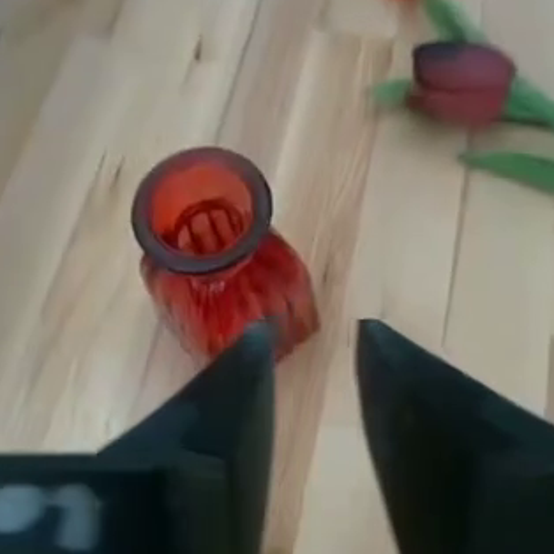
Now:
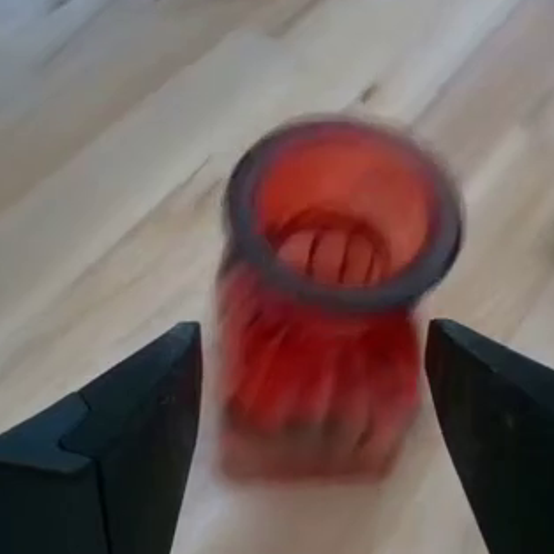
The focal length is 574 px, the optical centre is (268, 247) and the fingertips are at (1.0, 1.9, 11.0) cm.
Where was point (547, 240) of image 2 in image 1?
[365, 106]
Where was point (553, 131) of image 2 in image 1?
[340, 24]
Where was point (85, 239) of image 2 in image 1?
[41, 256]
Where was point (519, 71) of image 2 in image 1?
out of view
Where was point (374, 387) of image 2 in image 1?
[277, 280]
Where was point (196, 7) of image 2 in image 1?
[31, 33]
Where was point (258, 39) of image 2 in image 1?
[96, 41]
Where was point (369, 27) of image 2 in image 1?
out of view
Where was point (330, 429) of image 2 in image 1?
[270, 319]
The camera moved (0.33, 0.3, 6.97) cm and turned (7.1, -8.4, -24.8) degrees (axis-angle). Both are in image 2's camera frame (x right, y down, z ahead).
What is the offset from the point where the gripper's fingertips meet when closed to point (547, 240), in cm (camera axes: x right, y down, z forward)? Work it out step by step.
In image 1: (365, 106)
Lens distortion: small
Without the rotation = (365, 106) rotated by (-7.1, 8.4, 24.8) degrees = (486, 246)
Parallax in x = 486 - 547 = -61 px
Pixels from centre = 486 - 268 = 218 px
Depth = (focal length × move right - pixels from centre × move ahead) / parallax = (574 × 0.33 - 218 × 6.97) / (-61) = (189.42 - 1519.46) / (-61) = -1330.04 / (-61) = 21.8 cm
Right of the camera = (x - centre x) × depth / focal length = (547 - 268) × 21.8 / 574 = 10.6 cm
Down from the camera = (y - centre y) × depth / focal length = (240 - 247) × 21.8 / 574 = -0.3 cm
From the fingertips = (right, down, depth) - fingertips = (10.6, -0.3, 21.8) - (1.0, 1.9, 11.0) = (9.6, -2.2, 10.8) cm
Between the fingers? no
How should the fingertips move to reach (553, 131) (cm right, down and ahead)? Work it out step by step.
In image 1: (340, 24)
Lens distortion: small
Without the rotation = (340, 24) rotated by (-7.1, 8.4, 24.8) degrees = (495, 162)
Parallax in x = 495 - 553 = -58 px
Pixels from centre = 495 - 268 = 227 px
Depth = (focal length × move right - pixels from centre × move ahead) / parallax = (574 × 0.33 - 227 × 6.97) / (-58) = (189.42 - 1582.19) / (-58) = -1392.77 / (-58) = 24.0 cm
Right of the camera = (x - centre x) × depth / focal length = (553 - 268) × 24.0 / 574 = 11.9 cm
Down from the camera = (y - centre y) × depth / focal length = (131 - 247) × 24.0 / 574 = -4.9 cm
From the fingertips = (right, down, depth) - fingertips = (11.9, -4.9, 24.0) - (1.0, 1.9, 11.0) = (10.9, -6.8, 13.0) cm
Between the fingers? no
